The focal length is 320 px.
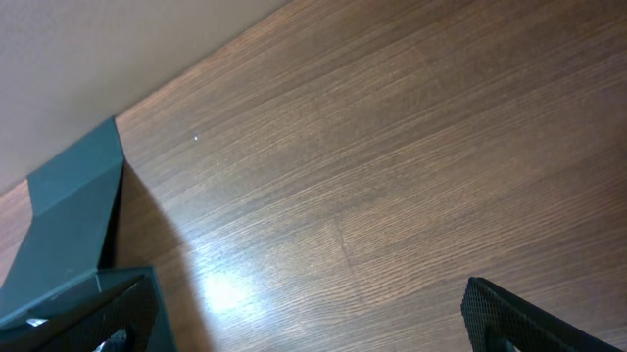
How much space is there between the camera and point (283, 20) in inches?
16.59

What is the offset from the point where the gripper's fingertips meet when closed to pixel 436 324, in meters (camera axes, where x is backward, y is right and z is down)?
(-0.211, 0.122, 0.110)

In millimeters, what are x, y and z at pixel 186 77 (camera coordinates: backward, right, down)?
(-457, -179, -141)

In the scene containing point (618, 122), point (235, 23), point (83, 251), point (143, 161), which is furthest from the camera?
point (143, 161)

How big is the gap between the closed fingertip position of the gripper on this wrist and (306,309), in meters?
0.276

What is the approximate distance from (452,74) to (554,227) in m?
0.180

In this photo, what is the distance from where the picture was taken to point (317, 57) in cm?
39.6

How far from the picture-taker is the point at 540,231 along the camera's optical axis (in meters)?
0.292

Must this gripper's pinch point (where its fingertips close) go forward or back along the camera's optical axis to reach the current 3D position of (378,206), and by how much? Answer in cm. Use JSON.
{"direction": "forward", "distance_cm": 24.7}

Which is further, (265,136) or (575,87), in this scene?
(265,136)

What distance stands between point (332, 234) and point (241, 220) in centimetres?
11.6

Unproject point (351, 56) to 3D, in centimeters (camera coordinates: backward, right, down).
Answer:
(-38.2, 4.9, -14.3)

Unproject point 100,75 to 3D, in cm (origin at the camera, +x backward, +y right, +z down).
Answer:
(-41.5, -27.7, -13.1)

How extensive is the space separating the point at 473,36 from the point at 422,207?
0.194 meters

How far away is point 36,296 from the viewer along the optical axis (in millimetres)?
369

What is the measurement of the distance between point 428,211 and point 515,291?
0.341 ft

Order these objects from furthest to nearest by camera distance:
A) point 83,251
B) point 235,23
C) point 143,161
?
point 143,161 → point 235,23 → point 83,251

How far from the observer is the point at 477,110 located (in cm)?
32.8

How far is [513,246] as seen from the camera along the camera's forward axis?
11.67 inches

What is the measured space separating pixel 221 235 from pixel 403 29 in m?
0.328

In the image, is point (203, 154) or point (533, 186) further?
point (203, 154)

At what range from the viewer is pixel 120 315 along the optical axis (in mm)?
77

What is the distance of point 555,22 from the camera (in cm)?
31.9

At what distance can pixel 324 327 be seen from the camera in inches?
13.28

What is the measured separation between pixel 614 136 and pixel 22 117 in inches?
26.90

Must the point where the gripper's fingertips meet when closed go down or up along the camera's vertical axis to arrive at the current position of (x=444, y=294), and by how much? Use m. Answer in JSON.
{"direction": "down", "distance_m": 0.082}

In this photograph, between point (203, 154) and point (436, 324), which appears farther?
point (203, 154)
